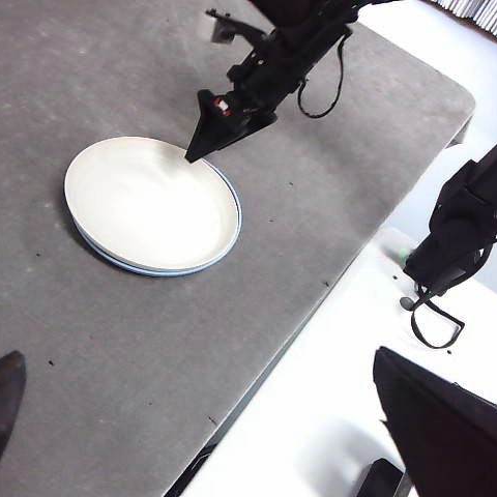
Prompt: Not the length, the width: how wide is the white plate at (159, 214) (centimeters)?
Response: Looks like 20.1 cm.

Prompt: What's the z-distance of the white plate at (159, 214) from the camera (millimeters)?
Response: The white plate at (159, 214) sits about 555 mm away.

